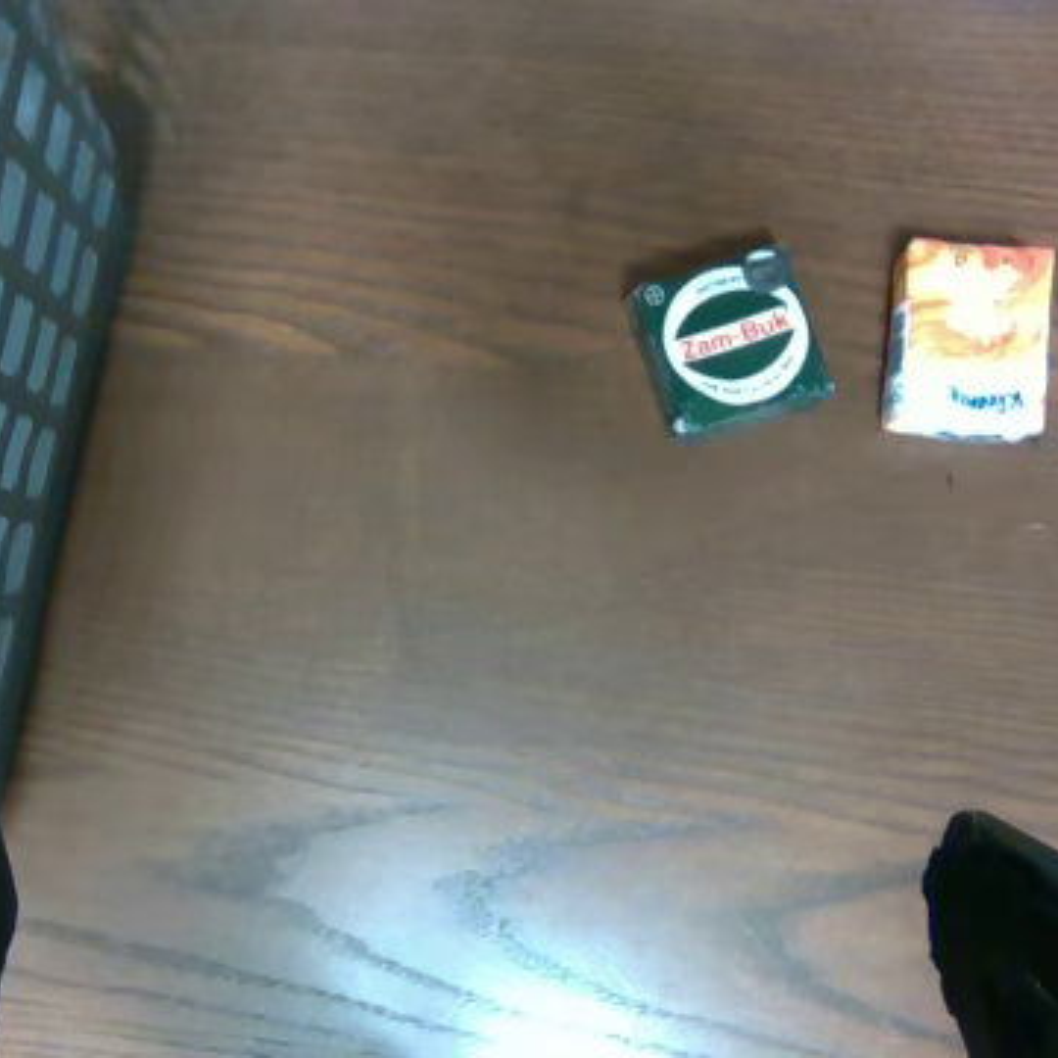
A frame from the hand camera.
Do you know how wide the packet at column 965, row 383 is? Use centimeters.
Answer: 5.6
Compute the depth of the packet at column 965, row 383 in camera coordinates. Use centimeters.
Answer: 36.2
